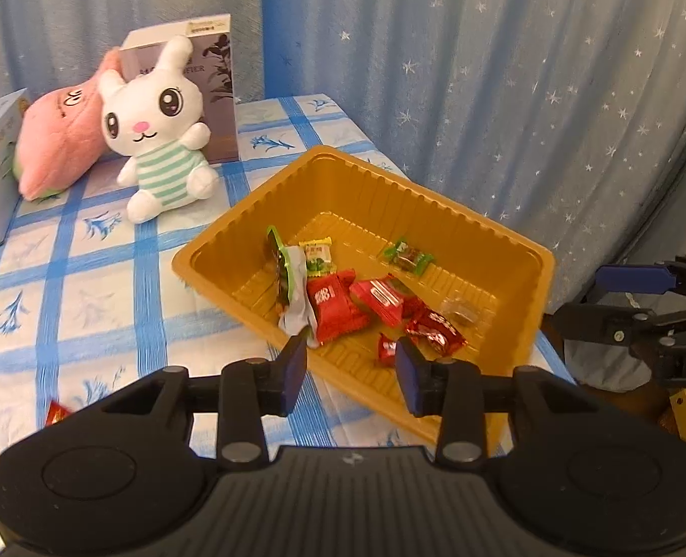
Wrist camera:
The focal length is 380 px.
Input: What distance is the spot at (494, 145) from the camera at? Measure in inches. Use a full sentence.
Output: Looking through the camera, the spot at (494, 145) is about 31.0 inches away.
Input: Quick one: depth of the snack-filled tray at (488, 232)? Measure in inches. Use a full sentence.
Output: The range from the camera to the snack-filled tray at (488, 232) is 13.2 inches.
Input: Is the spot at (193, 131) nearer than 34 inches to the camera or not?
Output: yes
Input: How far does the spot at (98, 291) lie from the point of view of this shot? Measure in inches. Use a full sentence.
Output: Seen from the camera, the spot at (98, 291) lies at a depth of 12.9 inches.
Input: please estimate depth for the spot at (583, 227)
Measure in inches. Use a full sentence.
Output: From the look of it, the spot at (583, 227) is 39.3 inches from the camera.
Input: Please tell me the depth of the spot at (113, 142) as seen from the camera. Measure in inches. Use a full sentence.
Output: The camera is separated from the spot at (113, 142) by 13.4 inches.
Input: What's the camera's distance to the spot at (373, 248)? Measure in inches. Use a full sentence.
Output: The range from the camera to the spot at (373, 248) is 15.4 inches.
Input: Are the camera and the spot at (329, 221) more than 36 inches apart?
Output: no
